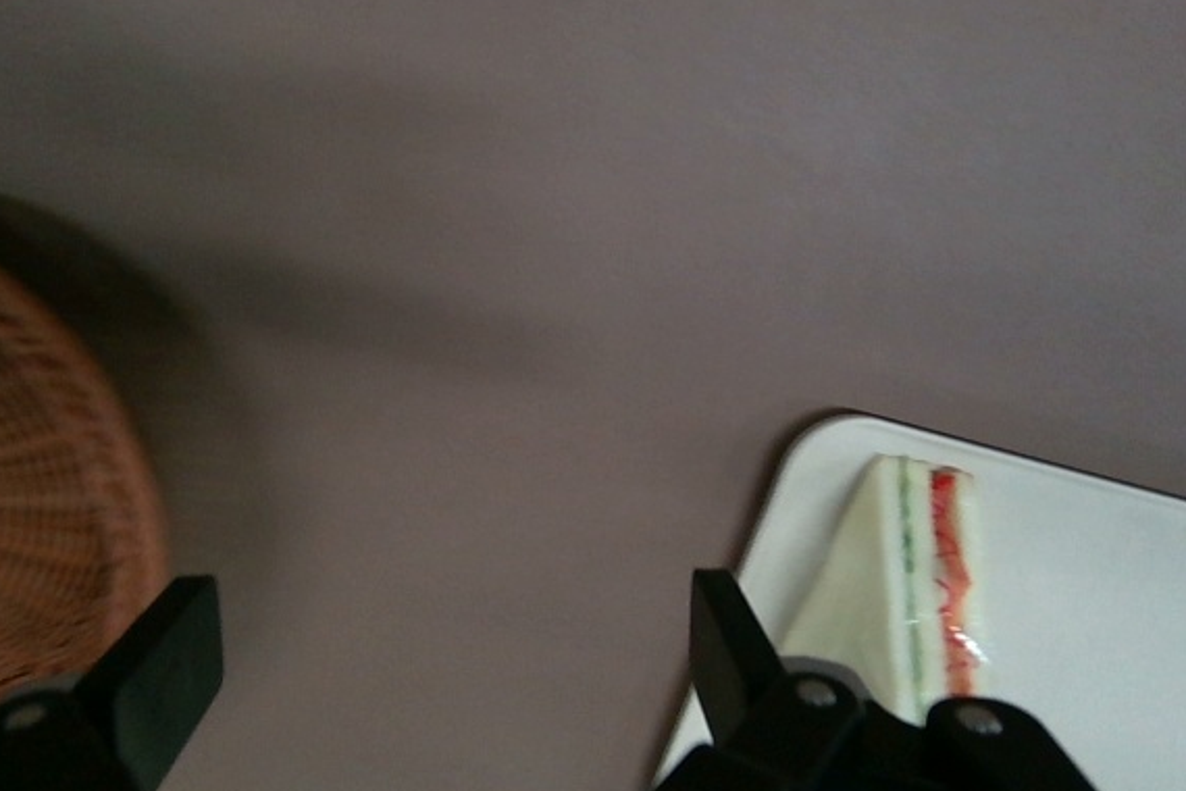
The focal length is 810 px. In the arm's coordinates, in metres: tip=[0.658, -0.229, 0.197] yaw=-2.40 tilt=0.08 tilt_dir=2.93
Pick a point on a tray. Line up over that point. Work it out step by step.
Tray: at (1116, 621)
Spot straight below the gripper: (508, 332)
Error right in the image ~ 0.306 m
Error up in the image ~ -0.161 m
Image right, in the arm's axes = (cos(yaw), sin(yaw)) = (cos(-2.40), sin(-2.40)) = (-0.737, -0.675)
Image up, in the arm's axes = (-sin(yaw), cos(yaw)) = (0.675, -0.737)
Move = error right * image right + error up * image up = 0.306 * (-0.737, -0.675) + (-0.161) * (0.675, -0.737) = (-0.334, -0.088) m
Target = tip + move = (0.658, -0.229) + (-0.334, -0.088) = (0.324, -0.317) m
Length of the move = sqrt((-0.334)**2 + (-0.088)**2) = 0.345 m
Lined up before moving (within 0.02 m)? 0.345 >= 0.02, so no
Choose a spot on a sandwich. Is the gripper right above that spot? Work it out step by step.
Sandwich: at (908, 577)
Spot straight below the gripper: (508, 332)
Error right in the image ~ 0.175 m
Error up in the image ~ -0.111 m
Image right, in the arm's axes = (cos(yaw), sin(yaw)) = (cos(-2.40), sin(-2.40)) = (-0.737, -0.675)
Image up, in the arm's axes = (-sin(yaw), cos(yaw)) = (0.675, -0.737)
Move = error right * image right + error up * image up = 0.175 * (-0.737, -0.675) + (-0.111) * (0.675, -0.737) = (-0.204, -0.036) m
Target = tip + move = (0.658, -0.229) + (-0.204, -0.036) = (0.454, -0.265) m
Length of the move = sqrt((-0.204)**2 + (-0.036)**2) = 0.207 m
Lined up (within 0.02 m)? 0.207 >= 0.02, so no
